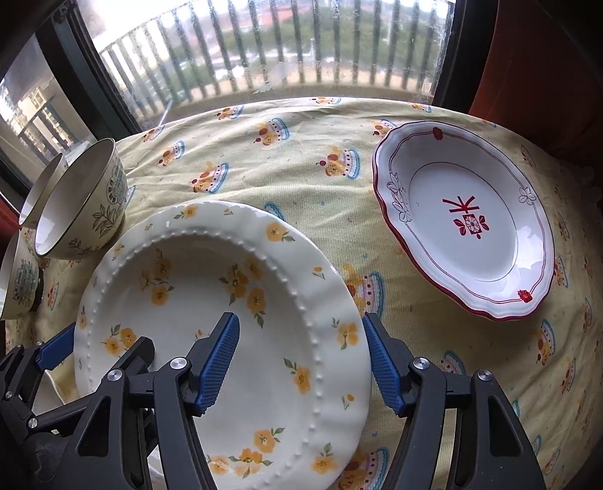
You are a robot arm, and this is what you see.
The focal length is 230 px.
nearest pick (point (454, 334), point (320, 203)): Point (454, 334)
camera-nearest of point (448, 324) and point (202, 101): Point (448, 324)
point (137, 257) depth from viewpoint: 0.13 m
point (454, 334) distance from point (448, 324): 0.01 m
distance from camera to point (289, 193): 0.18 m
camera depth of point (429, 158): 0.17 m
